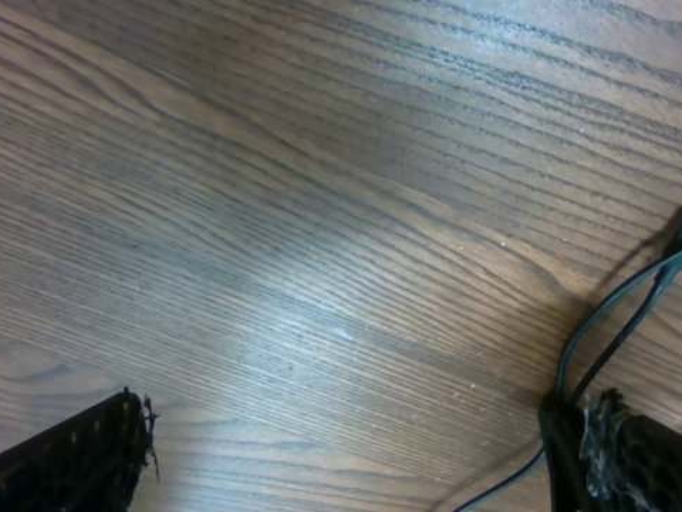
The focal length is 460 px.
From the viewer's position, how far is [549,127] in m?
0.183

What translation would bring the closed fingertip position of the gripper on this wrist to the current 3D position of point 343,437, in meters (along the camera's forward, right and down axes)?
(0.176, -0.004, 0.073)

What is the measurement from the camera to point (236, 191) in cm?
20.1

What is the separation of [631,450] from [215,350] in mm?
202

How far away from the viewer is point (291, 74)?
0.585 ft

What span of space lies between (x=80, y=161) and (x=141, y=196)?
0.027m

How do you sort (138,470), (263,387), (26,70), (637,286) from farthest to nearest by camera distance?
1. (263,387)
2. (637,286)
3. (26,70)
4. (138,470)

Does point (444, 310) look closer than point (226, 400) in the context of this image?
Yes

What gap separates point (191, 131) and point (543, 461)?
10.77 inches

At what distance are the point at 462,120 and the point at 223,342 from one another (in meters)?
0.157

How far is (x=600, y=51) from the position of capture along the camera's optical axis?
0.554 ft

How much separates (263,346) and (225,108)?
0.388ft

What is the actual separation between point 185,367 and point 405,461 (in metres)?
0.142

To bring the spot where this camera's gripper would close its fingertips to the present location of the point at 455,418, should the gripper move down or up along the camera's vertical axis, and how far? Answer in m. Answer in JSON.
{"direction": "down", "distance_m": 0.060}

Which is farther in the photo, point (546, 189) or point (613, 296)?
point (613, 296)

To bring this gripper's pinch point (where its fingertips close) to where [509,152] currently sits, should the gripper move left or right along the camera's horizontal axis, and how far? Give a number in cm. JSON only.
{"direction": "right", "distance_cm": 6.5}

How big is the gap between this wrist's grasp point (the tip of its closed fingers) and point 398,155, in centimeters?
12.4

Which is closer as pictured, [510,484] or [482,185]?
[482,185]

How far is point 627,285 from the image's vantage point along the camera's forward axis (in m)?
0.215

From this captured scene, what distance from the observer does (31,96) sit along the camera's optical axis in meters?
0.186

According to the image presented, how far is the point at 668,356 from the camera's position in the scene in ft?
0.776

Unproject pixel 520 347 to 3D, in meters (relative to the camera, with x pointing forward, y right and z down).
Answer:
(0.237, 0.095, 0.048)

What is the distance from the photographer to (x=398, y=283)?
0.221m

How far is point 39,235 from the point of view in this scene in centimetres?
21.5

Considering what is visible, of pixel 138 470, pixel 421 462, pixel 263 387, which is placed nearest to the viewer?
pixel 138 470

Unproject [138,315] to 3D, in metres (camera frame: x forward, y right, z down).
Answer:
(0.234, -0.099, 0.029)

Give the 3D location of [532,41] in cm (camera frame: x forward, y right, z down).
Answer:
(16.9, 7.2, -8.1)
